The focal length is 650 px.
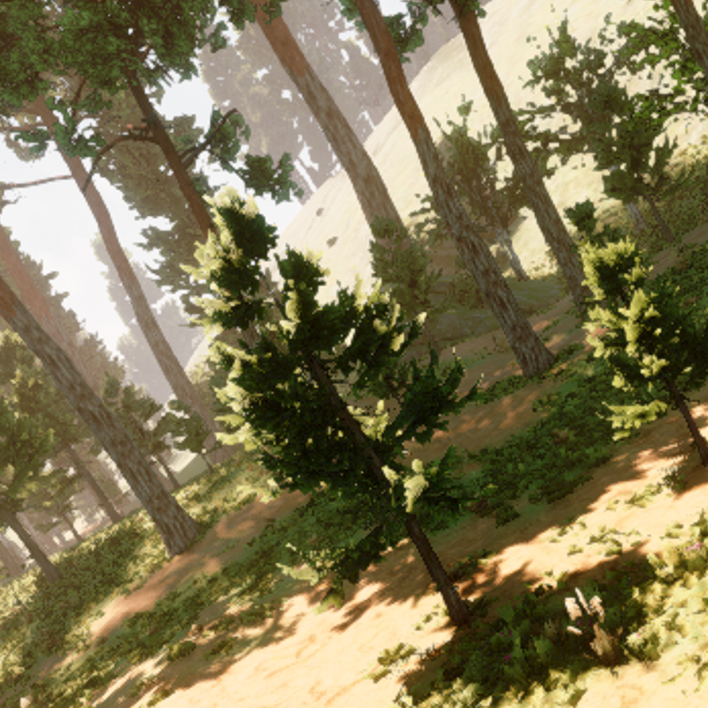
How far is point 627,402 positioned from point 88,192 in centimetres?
3629

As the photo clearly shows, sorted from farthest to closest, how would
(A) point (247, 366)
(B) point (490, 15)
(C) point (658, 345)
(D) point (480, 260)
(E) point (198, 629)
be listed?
(B) point (490, 15), (D) point (480, 260), (E) point (198, 629), (C) point (658, 345), (A) point (247, 366)

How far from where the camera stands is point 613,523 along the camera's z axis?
904 cm

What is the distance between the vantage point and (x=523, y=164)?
22805 mm

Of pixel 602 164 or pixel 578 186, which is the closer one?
pixel 602 164

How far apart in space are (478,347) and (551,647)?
71.1 feet

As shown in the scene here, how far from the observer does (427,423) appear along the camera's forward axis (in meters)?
8.14

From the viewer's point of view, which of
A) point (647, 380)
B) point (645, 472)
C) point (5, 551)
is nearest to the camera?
point (647, 380)

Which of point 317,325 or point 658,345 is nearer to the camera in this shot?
point 317,325

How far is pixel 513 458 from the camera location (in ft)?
50.5

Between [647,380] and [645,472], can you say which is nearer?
[647,380]

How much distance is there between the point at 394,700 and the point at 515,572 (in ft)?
9.25

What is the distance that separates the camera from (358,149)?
115ft

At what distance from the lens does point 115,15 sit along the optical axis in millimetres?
20657

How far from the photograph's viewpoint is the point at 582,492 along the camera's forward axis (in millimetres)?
10958

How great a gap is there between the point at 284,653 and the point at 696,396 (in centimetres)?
954

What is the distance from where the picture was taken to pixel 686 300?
54.6 feet

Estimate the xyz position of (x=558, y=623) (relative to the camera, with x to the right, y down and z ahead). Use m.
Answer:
(2.37, 3.13, 6.97)

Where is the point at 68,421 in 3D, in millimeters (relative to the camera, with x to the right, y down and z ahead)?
(-13947, 3637, 33573)

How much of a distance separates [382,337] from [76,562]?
926 inches

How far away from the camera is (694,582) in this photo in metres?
6.27

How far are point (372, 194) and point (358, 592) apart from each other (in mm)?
26158

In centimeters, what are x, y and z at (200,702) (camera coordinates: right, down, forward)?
(-244, 557, 983)
